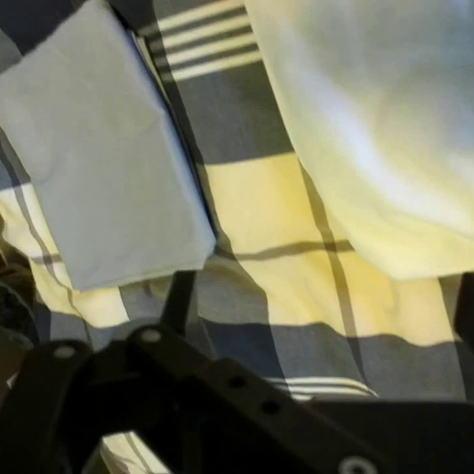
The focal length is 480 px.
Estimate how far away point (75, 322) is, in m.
0.535
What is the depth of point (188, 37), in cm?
31.1
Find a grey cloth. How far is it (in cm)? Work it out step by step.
Pixel: (72, 101)
Edge pixels: (44, 42), (156, 276)
Size in pixels = √((156 - 44)² + (276 - 42)²) = 259 px
Actual size ≈ 20.4 cm
Depth = focal length × actual size / size in pixels = 480 × 20.4 / 259 = 37.8 cm
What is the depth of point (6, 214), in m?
0.499
